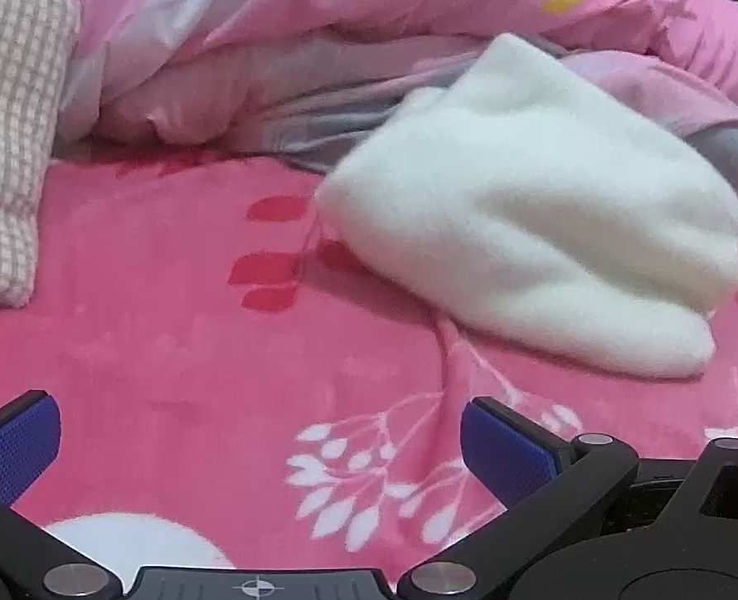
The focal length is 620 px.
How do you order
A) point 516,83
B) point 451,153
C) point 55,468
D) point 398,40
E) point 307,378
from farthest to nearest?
point 398,40, point 516,83, point 451,153, point 307,378, point 55,468

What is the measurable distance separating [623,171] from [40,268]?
0.40 m

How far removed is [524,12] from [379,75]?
0.16m

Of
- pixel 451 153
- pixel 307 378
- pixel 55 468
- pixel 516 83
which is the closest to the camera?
pixel 55 468

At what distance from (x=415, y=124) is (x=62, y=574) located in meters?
0.39

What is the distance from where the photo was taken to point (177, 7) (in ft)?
1.46

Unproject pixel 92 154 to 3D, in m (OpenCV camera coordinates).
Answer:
(-0.247, -0.131, 0.511)

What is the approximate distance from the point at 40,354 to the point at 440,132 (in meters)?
0.29

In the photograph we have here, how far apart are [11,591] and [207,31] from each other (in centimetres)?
49.2

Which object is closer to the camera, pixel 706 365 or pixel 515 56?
pixel 706 365

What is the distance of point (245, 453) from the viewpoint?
283 millimetres

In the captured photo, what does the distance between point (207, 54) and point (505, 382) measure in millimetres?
356

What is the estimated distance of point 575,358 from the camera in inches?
15.59

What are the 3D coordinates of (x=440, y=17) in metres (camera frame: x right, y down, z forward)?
(0.073, -0.254, 0.527)

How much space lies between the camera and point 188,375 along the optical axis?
1.045ft

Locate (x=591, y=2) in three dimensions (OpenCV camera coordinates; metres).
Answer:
(0.236, -0.290, 0.549)

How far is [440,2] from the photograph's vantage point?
51.4cm

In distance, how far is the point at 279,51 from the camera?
50.7cm

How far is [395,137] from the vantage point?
1.312ft

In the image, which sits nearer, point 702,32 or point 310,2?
point 310,2

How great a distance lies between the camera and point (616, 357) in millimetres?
388

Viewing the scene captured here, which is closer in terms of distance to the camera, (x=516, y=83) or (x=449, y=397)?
(x=449, y=397)

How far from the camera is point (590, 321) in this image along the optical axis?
1.281ft
